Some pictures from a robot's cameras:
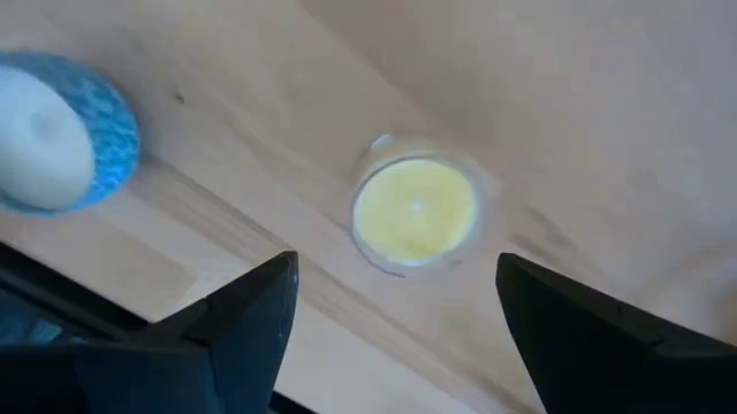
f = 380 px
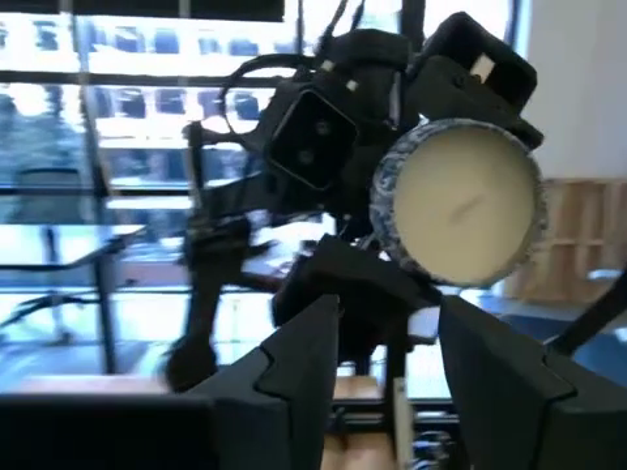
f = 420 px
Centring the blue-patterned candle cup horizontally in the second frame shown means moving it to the left.
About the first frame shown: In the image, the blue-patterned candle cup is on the left.
